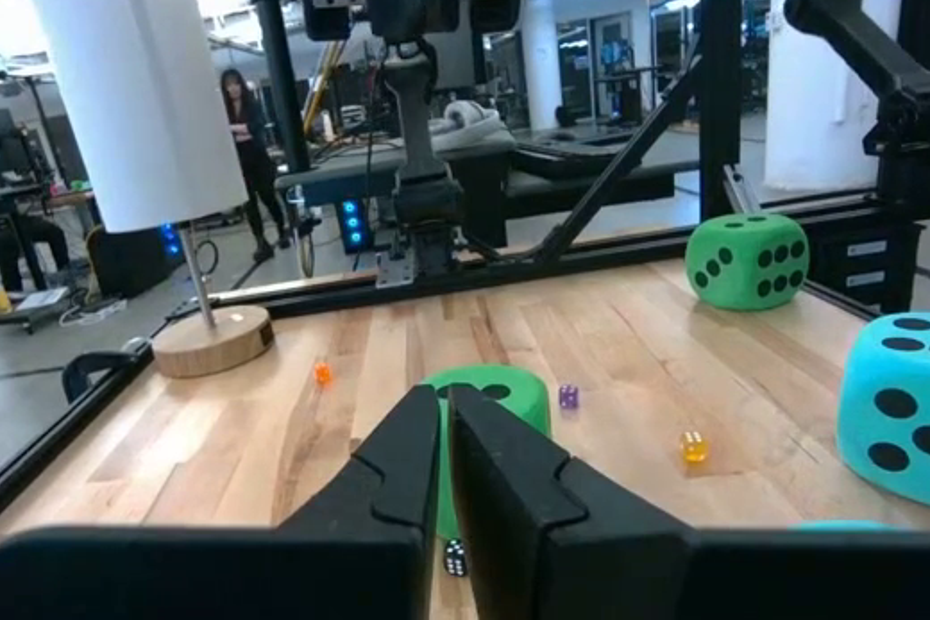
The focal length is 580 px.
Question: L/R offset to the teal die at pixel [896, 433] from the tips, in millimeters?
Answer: Right: 252 millimeters.

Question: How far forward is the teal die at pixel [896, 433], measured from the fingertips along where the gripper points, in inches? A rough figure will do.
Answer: 6 inches.

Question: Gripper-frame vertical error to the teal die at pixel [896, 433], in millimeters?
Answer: Down: 110 millimeters.

